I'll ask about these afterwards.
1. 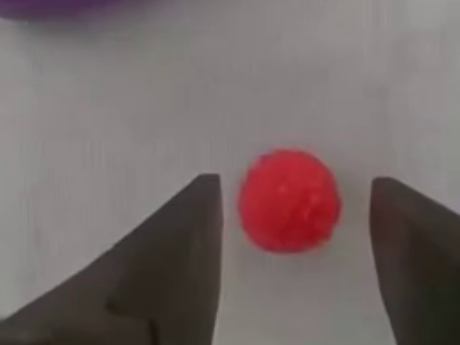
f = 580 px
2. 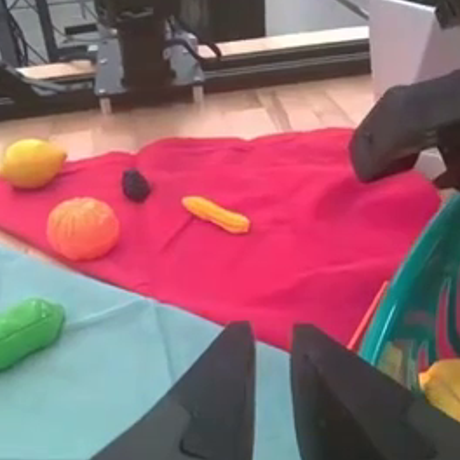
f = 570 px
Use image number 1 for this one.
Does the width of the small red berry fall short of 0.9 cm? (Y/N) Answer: N.
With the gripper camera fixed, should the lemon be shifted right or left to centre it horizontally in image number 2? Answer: Right.
